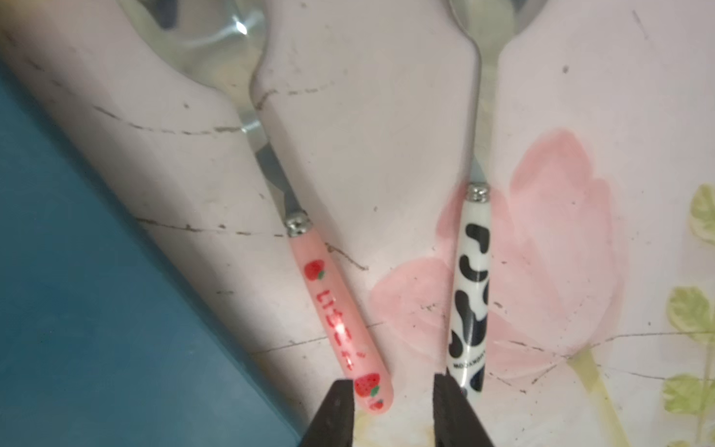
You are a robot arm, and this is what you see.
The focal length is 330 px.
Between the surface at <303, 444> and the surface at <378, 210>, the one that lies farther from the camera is the surface at <378, 210>.
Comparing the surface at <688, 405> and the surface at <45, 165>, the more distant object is the surface at <688, 405>.
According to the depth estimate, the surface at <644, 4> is 0.097 metres from the camera.
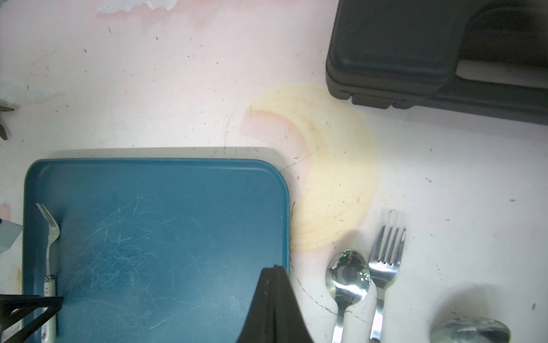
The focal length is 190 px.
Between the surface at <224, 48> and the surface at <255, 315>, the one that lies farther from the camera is the surface at <224, 48>.
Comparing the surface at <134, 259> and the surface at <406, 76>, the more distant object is the surface at <134, 259>.
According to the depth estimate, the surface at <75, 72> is 0.266 metres from the camera.
